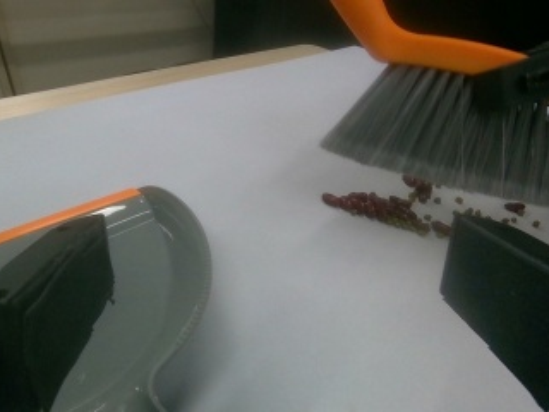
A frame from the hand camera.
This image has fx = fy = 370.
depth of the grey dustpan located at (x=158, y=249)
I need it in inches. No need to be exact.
9 inches
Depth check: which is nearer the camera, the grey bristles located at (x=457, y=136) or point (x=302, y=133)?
The grey bristles located at (x=457, y=136)
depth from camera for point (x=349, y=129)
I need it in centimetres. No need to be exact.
23 centimetres
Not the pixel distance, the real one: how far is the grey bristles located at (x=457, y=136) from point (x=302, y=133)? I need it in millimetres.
178 millimetres
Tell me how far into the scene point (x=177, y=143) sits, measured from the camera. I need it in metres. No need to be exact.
0.33 metres
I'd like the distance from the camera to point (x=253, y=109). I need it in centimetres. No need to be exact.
41 centimetres
